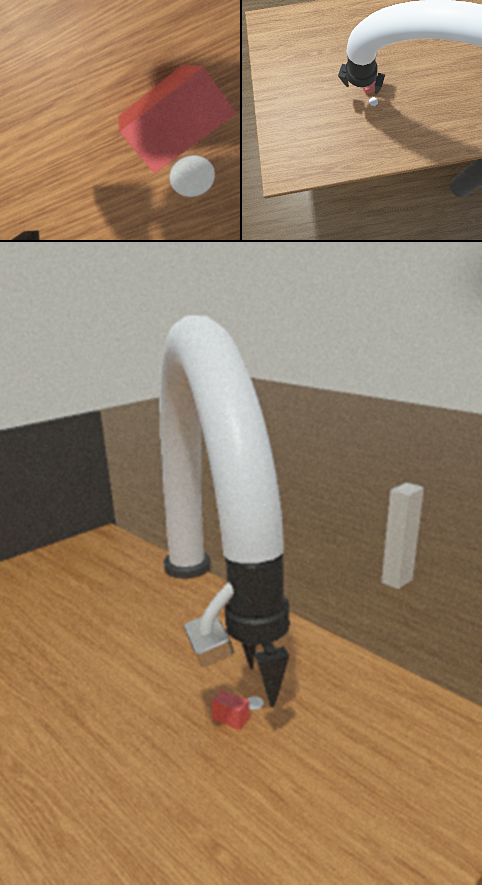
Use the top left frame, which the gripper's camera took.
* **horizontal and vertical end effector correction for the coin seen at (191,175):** 3.3 cm right, then 0.0 cm up
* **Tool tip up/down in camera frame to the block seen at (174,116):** Up
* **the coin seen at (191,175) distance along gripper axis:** 5.4 cm
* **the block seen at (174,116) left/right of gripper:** Right
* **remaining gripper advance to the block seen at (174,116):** 2.3 cm
